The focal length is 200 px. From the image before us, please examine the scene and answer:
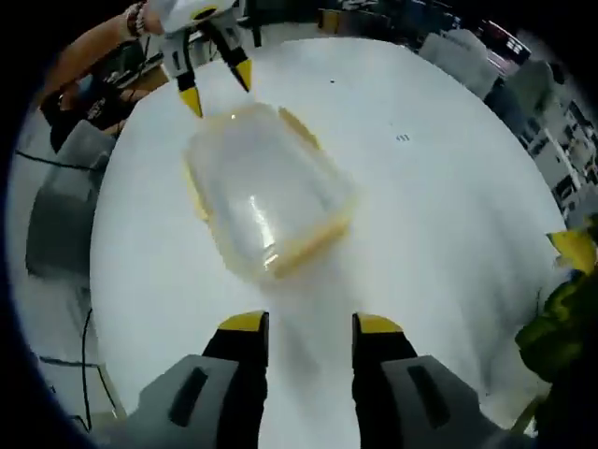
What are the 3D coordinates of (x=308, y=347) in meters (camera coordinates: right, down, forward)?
(0.002, 0.113, 0.162)

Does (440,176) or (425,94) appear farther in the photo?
(425,94)

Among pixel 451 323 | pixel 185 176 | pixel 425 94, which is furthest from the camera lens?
pixel 425 94

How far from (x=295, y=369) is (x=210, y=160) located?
0.284 meters

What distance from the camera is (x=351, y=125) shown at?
27.3 cm

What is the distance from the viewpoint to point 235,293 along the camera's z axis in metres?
0.183

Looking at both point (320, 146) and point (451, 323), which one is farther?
point (320, 146)

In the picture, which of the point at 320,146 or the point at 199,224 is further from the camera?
the point at 320,146

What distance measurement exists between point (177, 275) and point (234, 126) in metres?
0.242

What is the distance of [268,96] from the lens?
12.45 inches

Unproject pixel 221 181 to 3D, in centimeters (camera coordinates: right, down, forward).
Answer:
(-11.0, -6.1, 23.7)

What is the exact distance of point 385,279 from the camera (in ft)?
0.606

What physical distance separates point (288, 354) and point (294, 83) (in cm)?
46.0

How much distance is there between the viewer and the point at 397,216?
0.693ft

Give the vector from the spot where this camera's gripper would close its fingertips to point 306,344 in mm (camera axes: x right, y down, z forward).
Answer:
(-12, 55, 35)

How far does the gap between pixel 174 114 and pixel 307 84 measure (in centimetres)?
31.3

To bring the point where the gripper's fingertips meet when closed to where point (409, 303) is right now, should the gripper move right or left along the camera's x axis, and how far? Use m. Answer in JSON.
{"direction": "right", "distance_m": 0.095}

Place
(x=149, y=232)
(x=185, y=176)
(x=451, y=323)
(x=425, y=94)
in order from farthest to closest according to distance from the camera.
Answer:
(x=425, y=94) → (x=185, y=176) → (x=149, y=232) → (x=451, y=323)

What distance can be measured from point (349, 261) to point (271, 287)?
0.082 m

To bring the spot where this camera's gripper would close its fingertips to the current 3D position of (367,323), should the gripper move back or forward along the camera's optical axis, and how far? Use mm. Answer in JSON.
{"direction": "back", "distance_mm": 30}

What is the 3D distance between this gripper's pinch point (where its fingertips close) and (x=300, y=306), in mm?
56

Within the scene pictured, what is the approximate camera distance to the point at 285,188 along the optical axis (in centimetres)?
22.9

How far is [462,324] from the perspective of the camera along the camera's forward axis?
0.513ft

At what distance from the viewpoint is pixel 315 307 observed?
177 mm

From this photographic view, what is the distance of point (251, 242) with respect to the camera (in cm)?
20.4

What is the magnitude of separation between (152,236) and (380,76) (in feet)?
1.906

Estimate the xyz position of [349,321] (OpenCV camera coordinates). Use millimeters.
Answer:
(41, 89, 170)
